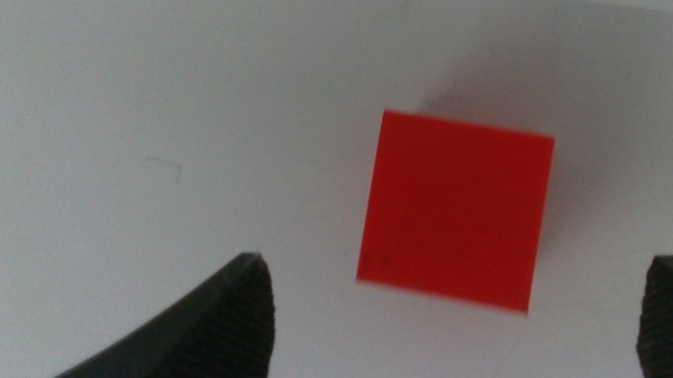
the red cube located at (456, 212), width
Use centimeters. 4.8 centimeters
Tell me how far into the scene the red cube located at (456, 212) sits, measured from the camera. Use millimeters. 169 millimeters
